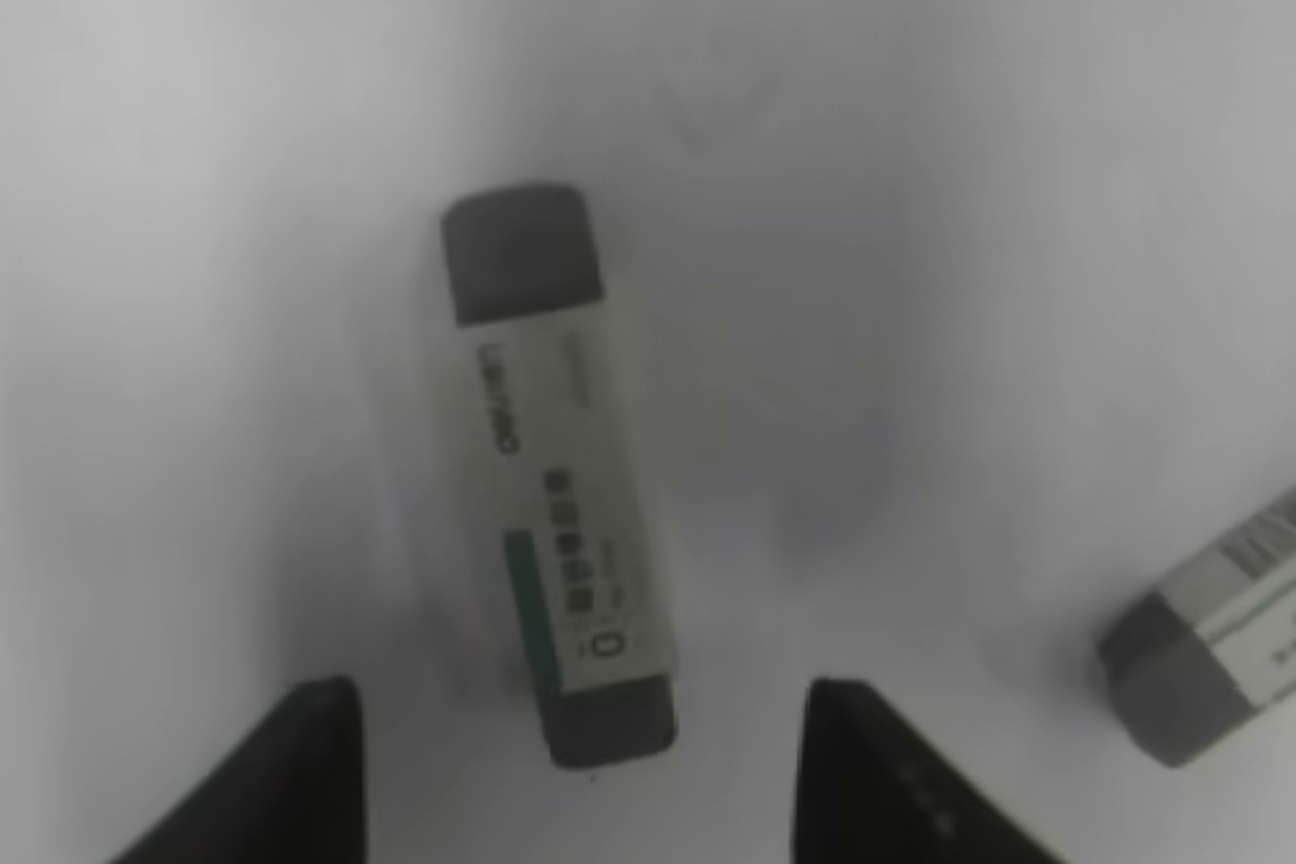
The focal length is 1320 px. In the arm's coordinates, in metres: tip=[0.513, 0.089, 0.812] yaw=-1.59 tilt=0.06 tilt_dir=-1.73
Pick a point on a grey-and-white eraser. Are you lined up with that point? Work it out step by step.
Grey-and-white eraser: pixel (556, 476)
Going straight down, the gripper lands at: (557, 627)
Gap right in the picture ≈ 0.000 m
Gap up in the picture ≈ 0.018 m
Picture right, in the arm's axes = (cos(yaw), sin(yaw)) = (cos(-1.59), sin(-1.59)) = (-0.019, -1.000)
Picture up, in the arm's axes = (-sin(yaw), cos(yaw)) = (1.000, -0.019)
Move = gap right × picture right + gap up × picture up = 0.000 × (-0.019, -1.000) + 0.018 × (1.000, -0.019) = (0.018, 0.000) m
Target = tip + move = (0.513, 0.089) + (0.018, 0.000) = (0.531, 0.089) m
Length of the move = √(0.018² + 0.000²) = 0.018 m
Lined up (within 0.02 m)? 0.018 < 0.02, so yes
